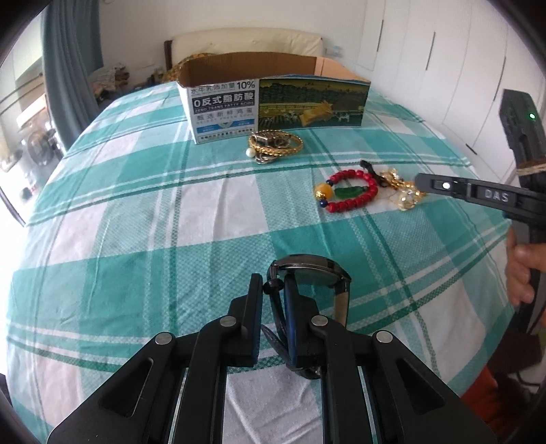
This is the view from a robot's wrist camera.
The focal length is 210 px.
(1) From this vantage point, how far off is the dark wristwatch at pixel (312, 273)? A rough figure will do. Spell it out.
Solution: one hundred sixteen millimetres
(2) From this vantage point, how far off is the checked bedspread at pixel (137, 222)? A rough figure will do. Spell it out.
Solution: one hundred sixty-eight millimetres
(3) From this vantage point, how far off is pixel (281, 118)? A rough figure will do. Spell it out.
Solution: two hundred sixty-two millimetres
(4) From this vantage point, how far off is pixel (311, 321)? A rough figure will do. Spell it out.
Solution: seventy-seven millimetres
